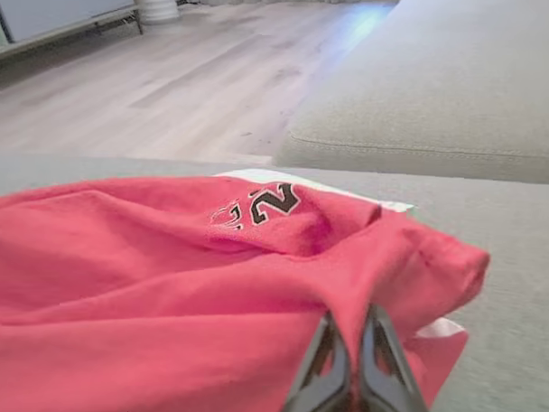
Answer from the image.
**How do the point at (335, 23) and the point at (136, 327) compare, which is closer to the camera?**
the point at (136, 327)

**Distance of the garment @ (69, 348) from the lens in cm? Roughly is fine. Say it as you would aloud.**
fifteen centimetres

**Which one is closer up, the point at (473, 56) or the point at (271, 48)?**
the point at (473, 56)

**Who's closer to the camera, the point at (43, 178) or the point at (218, 31)?**
the point at (43, 178)

